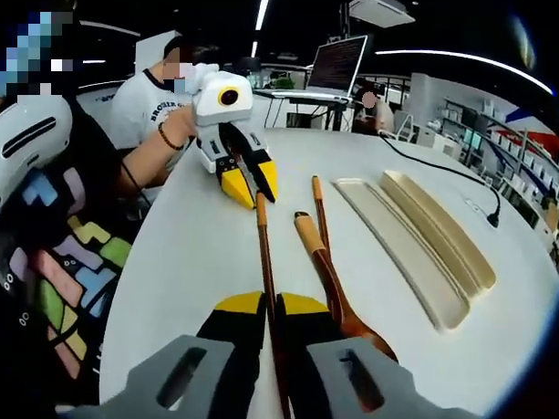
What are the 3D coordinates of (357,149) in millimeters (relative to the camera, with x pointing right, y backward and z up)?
(196, -435, 148)

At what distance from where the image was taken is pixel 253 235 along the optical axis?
0.17 m

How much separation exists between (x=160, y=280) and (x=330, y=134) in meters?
0.56

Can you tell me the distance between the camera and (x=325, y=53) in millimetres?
591

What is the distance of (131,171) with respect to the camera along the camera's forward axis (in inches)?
11.06

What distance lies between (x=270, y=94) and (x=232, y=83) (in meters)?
0.32

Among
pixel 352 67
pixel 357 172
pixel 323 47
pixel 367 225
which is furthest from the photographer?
pixel 323 47

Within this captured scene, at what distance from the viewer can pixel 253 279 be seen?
0.432ft

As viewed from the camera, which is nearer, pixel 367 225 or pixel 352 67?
pixel 367 225

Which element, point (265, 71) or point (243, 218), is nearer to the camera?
point (243, 218)

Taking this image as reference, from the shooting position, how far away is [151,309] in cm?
9.8

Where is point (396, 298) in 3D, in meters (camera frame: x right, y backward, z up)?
(0.092, -0.119, -0.070)

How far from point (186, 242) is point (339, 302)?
0.13m

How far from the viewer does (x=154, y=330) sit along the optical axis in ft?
0.28

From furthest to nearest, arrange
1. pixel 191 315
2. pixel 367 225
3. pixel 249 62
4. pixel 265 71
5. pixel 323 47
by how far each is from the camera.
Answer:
pixel 265 71, pixel 249 62, pixel 323 47, pixel 367 225, pixel 191 315

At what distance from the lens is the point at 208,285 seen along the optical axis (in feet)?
0.40

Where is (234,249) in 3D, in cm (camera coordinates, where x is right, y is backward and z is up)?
(-3.7, -15.5, -3.3)

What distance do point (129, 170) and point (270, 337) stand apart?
0.36 metres

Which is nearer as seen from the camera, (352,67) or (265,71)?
(352,67)

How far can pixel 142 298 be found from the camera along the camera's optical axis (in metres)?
0.10

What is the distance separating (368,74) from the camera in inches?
161.92

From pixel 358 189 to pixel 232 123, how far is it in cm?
19.7

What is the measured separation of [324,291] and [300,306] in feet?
0.15
